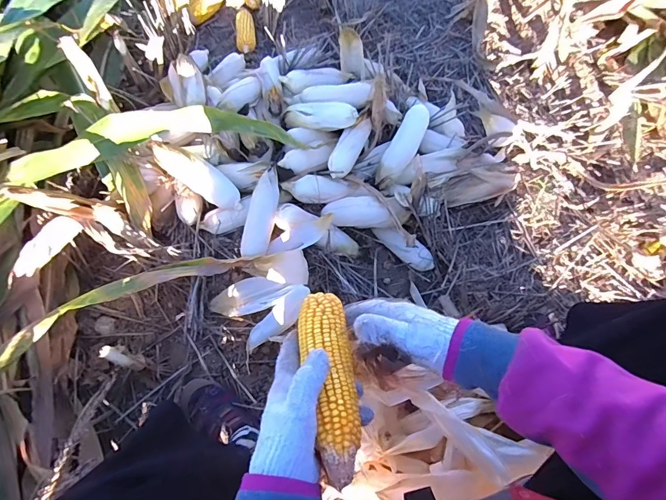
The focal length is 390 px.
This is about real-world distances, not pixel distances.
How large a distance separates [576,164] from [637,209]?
0.528 ft

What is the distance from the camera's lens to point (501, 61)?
111.8 cm

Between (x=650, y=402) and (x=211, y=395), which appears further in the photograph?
(x=211, y=395)

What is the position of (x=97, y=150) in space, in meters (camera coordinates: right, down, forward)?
(-0.502, -0.211, 0.808)

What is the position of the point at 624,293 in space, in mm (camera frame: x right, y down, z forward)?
(613, 91, 841)

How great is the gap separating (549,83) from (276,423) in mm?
1147

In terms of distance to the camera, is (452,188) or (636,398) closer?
(636,398)

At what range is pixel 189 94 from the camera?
2.996 ft

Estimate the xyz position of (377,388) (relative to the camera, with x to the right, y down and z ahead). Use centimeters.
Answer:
(6.8, 21.2, 60.1)

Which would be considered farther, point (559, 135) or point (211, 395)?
point (559, 135)

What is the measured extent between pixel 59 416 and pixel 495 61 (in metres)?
1.332

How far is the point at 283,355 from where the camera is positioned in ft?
1.390

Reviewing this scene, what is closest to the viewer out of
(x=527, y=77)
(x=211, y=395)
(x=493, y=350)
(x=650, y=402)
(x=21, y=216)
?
(x=650, y=402)

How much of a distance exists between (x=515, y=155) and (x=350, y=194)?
0.447 m

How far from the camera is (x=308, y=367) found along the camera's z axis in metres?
0.370

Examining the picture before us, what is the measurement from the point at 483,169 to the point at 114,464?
872mm

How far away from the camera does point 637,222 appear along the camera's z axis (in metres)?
0.873

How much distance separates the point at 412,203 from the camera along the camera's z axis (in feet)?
2.674

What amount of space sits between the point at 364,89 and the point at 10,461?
1.018 m

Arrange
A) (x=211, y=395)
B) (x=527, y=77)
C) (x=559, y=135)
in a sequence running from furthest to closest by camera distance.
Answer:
1. (x=527, y=77)
2. (x=559, y=135)
3. (x=211, y=395)

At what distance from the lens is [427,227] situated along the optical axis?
2.883ft

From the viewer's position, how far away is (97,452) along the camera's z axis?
66.0 centimetres

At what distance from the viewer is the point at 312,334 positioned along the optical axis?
421mm
